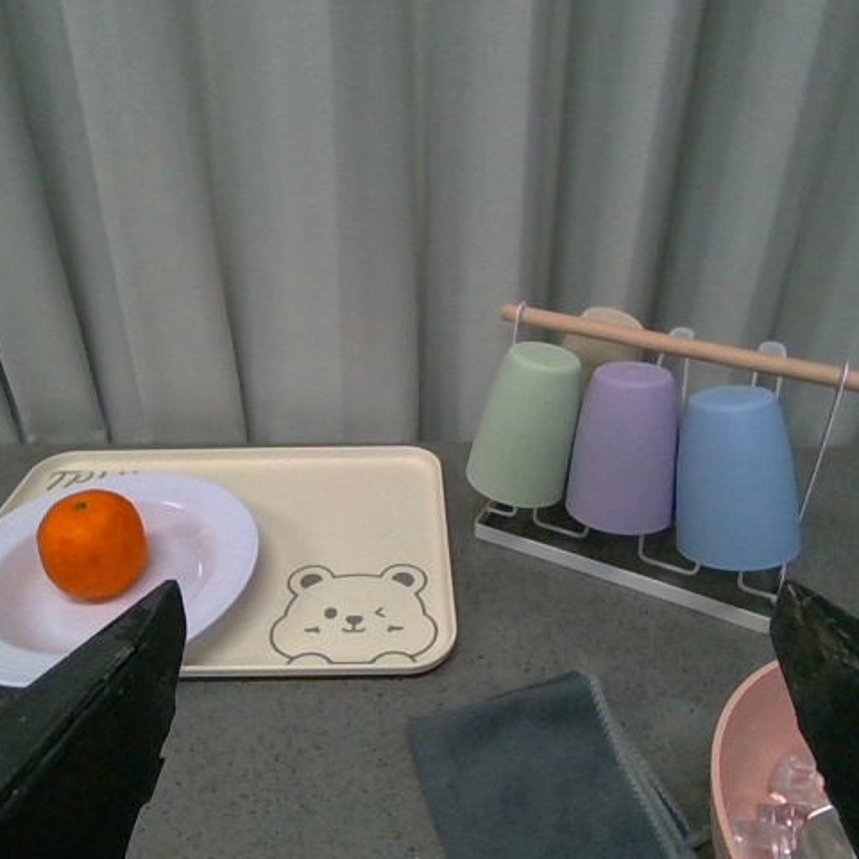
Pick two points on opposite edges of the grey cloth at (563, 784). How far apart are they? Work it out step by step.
Actual size: about 12.2 cm
Opposite edges: (436, 822), (643, 761)
Size in pixels = sqrt((643 - 436)^2 + (822 - 761)^2) = 216 px
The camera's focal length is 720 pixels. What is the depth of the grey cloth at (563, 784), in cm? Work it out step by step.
Distance = focal length * actual size / size in pixels = 720 * 12.2 / 216 = 40.7 cm
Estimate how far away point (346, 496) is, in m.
0.639
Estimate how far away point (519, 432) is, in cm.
51.0
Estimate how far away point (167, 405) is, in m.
0.696
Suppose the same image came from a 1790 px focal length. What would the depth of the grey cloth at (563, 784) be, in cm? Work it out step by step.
Distance = focal length * actual size / size in pixels = 1790 * 12.2 / 216 = 101.1 cm
